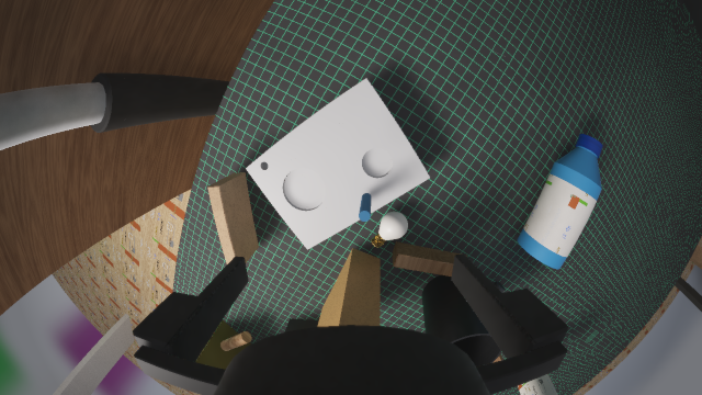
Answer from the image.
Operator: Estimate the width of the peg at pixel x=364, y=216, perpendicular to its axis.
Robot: ~8mm.
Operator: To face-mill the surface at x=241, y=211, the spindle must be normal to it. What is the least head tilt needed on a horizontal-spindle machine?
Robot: ~0°.
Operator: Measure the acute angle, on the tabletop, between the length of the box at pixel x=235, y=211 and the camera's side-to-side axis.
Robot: ~88°.
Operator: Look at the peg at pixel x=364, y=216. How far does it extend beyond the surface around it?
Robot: ~39mm.
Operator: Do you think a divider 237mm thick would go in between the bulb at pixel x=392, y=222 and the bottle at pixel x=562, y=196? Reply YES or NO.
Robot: NO.
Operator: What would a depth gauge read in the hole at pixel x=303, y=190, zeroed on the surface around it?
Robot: ~4mm.
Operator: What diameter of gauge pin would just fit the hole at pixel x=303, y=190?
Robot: ~39mm.
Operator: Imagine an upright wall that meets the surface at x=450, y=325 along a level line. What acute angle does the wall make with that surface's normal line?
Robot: ~87°.
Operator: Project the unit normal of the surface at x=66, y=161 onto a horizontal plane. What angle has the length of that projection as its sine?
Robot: ~90°.
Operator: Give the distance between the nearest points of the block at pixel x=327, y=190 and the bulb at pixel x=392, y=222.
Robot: ~16mm.
